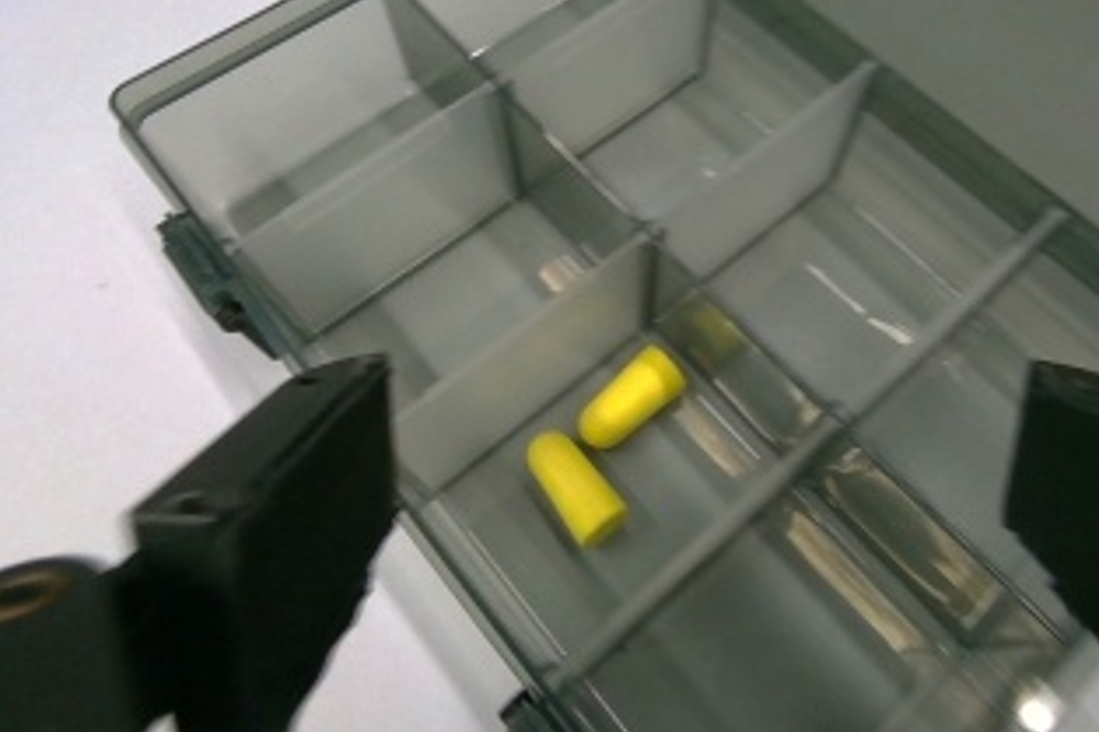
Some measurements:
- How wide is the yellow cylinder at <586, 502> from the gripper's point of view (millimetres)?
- Approximately 11 millimetres
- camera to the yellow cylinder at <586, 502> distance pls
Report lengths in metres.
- Approximately 0.15 metres
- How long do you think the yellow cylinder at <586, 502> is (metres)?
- Approximately 0.02 metres
